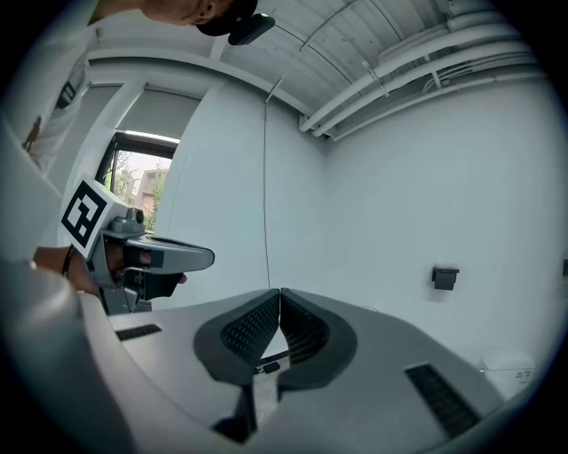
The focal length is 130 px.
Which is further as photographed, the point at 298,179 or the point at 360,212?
the point at 298,179

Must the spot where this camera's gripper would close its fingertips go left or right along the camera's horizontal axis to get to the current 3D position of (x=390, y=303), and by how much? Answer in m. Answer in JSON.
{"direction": "right", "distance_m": 0.865}

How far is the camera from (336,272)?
1317 mm

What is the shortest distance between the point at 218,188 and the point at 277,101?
136.8cm

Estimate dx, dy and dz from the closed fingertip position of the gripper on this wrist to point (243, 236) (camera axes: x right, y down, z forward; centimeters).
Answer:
(-29.4, 3.3, 89.7)

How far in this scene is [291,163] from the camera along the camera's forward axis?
1317 millimetres

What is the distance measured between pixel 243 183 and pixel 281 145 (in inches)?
24.61

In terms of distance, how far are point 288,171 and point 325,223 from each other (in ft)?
2.35

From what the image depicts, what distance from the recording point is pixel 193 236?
0.81m

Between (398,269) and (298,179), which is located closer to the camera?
(398,269)

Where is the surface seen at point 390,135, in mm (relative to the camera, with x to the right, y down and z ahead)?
(1047, -873, 935)

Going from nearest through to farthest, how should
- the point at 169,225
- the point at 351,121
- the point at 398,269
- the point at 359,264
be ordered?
the point at 169,225 → the point at 398,269 → the point at 359,264 → the point at 351,121

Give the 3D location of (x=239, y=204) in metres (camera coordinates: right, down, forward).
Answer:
(-0.337, -0.161, 1.001)

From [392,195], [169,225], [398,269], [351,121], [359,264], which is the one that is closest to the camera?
[169,225]

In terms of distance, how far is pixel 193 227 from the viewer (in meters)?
0.81

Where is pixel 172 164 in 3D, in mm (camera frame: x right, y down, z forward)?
(-779, -431, 741)

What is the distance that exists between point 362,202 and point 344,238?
0.41 m

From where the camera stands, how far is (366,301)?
97.7 cm

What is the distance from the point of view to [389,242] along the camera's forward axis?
925 millimetres

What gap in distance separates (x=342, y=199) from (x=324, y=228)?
39.0 cm

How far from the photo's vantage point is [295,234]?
1.27 metres

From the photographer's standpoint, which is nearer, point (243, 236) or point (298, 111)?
point (243, 236)

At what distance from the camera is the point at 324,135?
67.19 inches

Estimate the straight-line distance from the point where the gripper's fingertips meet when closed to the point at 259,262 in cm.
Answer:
100.1

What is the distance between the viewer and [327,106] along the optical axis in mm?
1030

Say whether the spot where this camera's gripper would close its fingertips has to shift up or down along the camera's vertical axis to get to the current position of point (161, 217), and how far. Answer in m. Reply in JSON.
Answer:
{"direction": "up", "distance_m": 0.102}

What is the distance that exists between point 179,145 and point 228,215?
2.182ft
